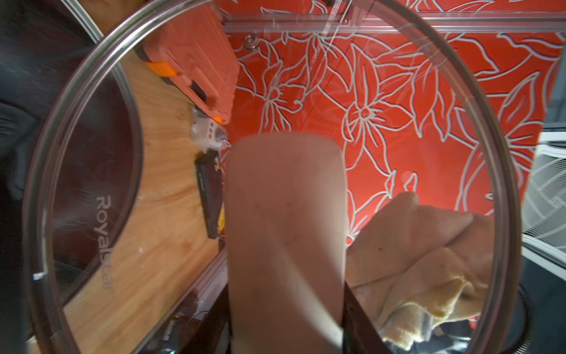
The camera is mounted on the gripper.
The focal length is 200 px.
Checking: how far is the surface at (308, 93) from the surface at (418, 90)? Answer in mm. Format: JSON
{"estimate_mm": 328}
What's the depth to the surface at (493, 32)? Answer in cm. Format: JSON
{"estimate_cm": 53}
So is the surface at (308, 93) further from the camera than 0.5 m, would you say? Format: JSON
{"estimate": true}
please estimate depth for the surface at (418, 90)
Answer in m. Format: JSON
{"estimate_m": 0.59}
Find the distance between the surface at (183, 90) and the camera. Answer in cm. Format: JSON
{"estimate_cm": 40}
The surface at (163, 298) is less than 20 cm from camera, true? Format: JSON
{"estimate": false}
